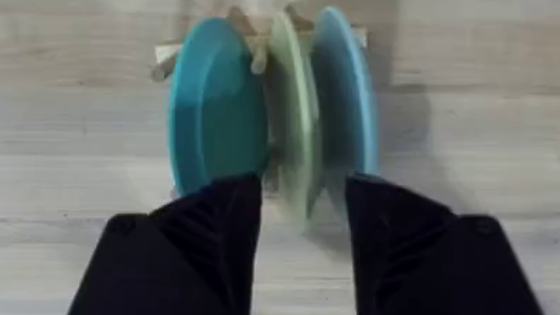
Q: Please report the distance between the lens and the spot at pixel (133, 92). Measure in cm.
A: 33.3 cm
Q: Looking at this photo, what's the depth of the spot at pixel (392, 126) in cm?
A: 33.8 cm
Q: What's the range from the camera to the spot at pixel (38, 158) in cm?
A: 34.8 cm
